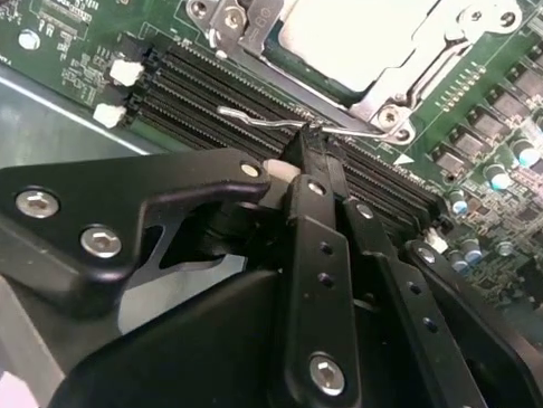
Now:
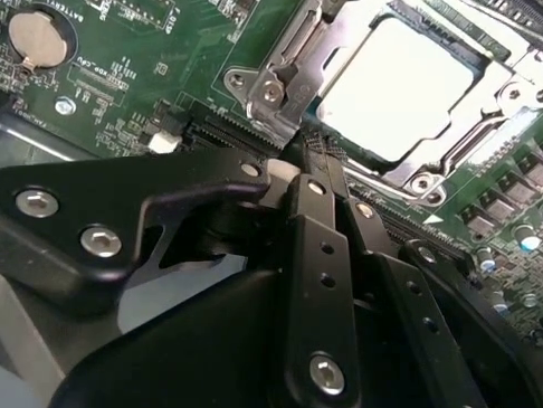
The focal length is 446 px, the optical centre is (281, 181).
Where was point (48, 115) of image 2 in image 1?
[13, 51]
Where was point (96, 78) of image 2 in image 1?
[59, 9]
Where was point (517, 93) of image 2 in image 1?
[480, 15]
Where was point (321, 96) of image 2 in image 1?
[282, 20]
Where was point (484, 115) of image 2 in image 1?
[448, 42]
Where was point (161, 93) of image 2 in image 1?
[124, 24]
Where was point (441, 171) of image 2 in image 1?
[408, 104]
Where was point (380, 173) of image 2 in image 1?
[347, 107]
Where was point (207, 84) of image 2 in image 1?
[170, 14]
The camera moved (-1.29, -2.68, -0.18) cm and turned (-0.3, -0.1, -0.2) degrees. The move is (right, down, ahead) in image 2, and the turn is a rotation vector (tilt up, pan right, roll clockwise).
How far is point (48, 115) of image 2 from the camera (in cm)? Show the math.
Same point in image 1: (13, 51)
Lens distortion: small
With the camera's turn undone = (13, 51) rotated by (0.3, 0.1, 0.2) degrees = (14, 48)
Shift in y = 48 - 115 = -67 px
Pixels from centre = 48 - 181 = -133 px
Depth = (focal length * move down - pixels from centre * move ahead) / shift = (446 * (-2.68) - (-133) * (-0.18)) / (-67) = (-1195.28 - 23.94) / (-67) = -1219.22 / (-67) = 18.2 cm
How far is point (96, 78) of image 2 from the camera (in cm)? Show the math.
Same point in image 1: (59, 9)
Lens distortion: small
With the camera's turn undone = (59, 9) rotated by (0.3, 0.1, 0.2) degrees = (60, 6)
Shift in y = 6 - 78 = -72 px
Pixels from centre = 6 - 181 = -175 px
Depth = (focal length * move down - pixels from centre * move ahead) / shift = (446 * (-2.68) - (-175) * (-0.18)) / (-72) = (-1195.28 - 31.5) / (-72) = -1226.78 / (-72) = 17.0 cm
